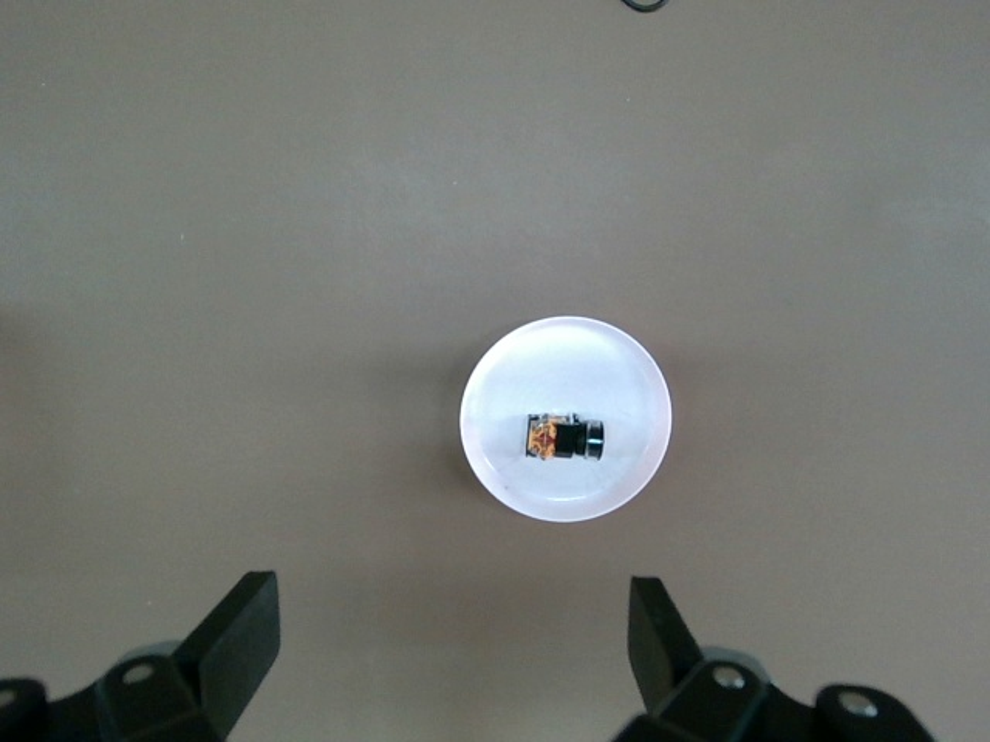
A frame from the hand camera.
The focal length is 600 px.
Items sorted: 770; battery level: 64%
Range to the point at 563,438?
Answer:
About 514 millimetres
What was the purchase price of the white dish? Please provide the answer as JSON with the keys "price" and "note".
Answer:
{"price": null, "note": "The price cannot be determined from the photo."}
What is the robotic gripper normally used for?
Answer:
It is normally used for grasping and moving objects.
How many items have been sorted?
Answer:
770 items
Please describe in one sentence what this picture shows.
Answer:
The picture shows a small black, orange and clear object resting on a round white dish on a plain greyish-brown surface, with two dark gripper fingers at the lower edge.
